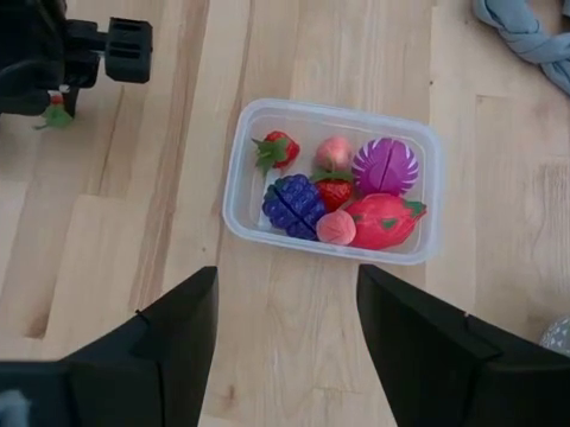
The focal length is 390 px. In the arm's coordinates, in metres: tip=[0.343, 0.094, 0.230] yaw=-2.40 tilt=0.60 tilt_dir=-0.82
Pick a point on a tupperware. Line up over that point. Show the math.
Tupperware: pixel (334, 178)
Spot straight below the gripper: (265, 301)
Offset right in the picture ≈ 0.060 m
Offset up in the picture ≈ 0.104 m
Picture right, in the arm's axes = (cos(yaw), sin(yaw)) = (cos(-2.40), sin(-2.40)) = (-0.737, -0.675)
Picture up, in the arm's axes = (-sin(yaw), cos(yaw)) = (0.675, -0.737)
Move = offset right × picture right + offset up × picture up = 0.060 × (-0.737, -0.675) + 0.104 × (0.675, -0.737) = (0.026, -0.117) m
Target = tip + move = (0.343, 0.094) + (0.026, -0.117) = (0.369, -0.023) m
Distance to move = √(0.026² + (-0.117)²) = 0.120 m
Lined up before the move (within 0.02 m)? 0.120 ≥ 0.02, so no
